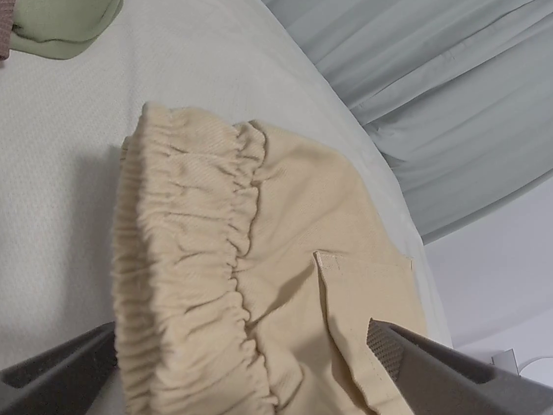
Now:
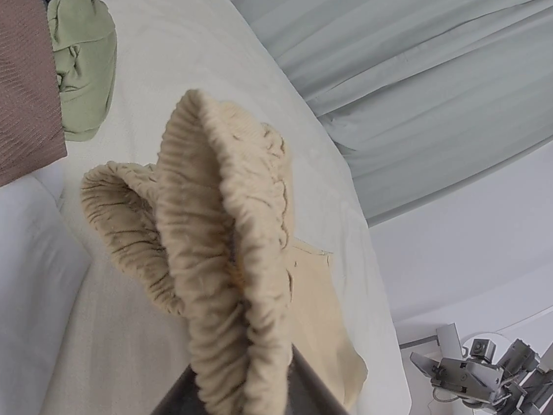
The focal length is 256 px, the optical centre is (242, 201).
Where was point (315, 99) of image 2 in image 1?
[359, 106]
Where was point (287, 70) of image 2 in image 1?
[328, 74]
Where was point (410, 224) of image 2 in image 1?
[464, 242]
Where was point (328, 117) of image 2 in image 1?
[373, 126]
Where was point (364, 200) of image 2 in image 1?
[417, 215]
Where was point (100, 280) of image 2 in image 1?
[14, 290]
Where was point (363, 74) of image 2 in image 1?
[408, 76]
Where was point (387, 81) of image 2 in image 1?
[434, 82]
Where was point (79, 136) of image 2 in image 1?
[43, 48]
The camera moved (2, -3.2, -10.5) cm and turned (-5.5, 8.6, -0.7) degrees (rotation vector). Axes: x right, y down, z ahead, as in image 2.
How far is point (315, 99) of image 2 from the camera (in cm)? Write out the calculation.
In image 1: (359, 106)
Lens distortion: too large to triangulate
Depth ~ 127.5 cm
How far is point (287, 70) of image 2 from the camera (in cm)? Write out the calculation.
In image 1: (328, 74)
Lens distortion: too large to triangulate
Depth ~ 116.8 cm
